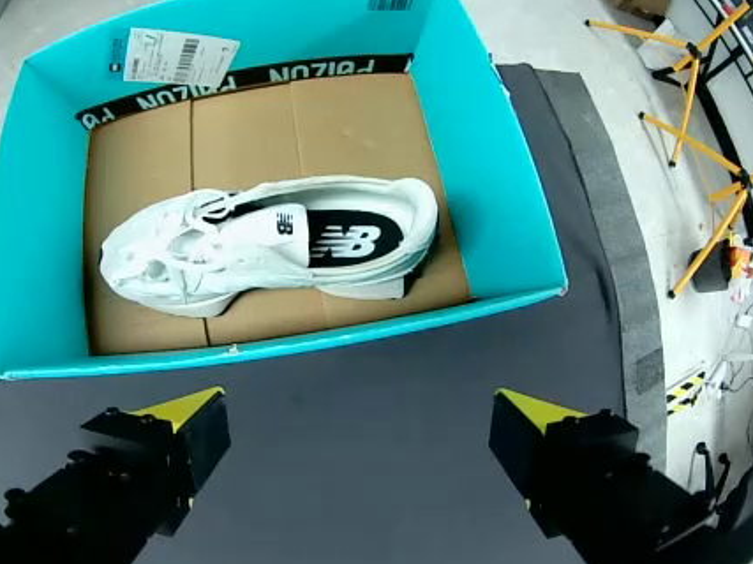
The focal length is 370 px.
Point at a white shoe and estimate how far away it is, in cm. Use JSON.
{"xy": [274, 242], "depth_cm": 25.4}
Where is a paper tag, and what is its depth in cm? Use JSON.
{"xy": [171, 51], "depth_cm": 27.5}
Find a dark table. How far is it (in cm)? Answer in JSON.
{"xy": [353, 534], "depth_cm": 29.7}
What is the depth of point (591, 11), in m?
1.596
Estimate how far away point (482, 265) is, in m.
0.311
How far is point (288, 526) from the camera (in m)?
0.293
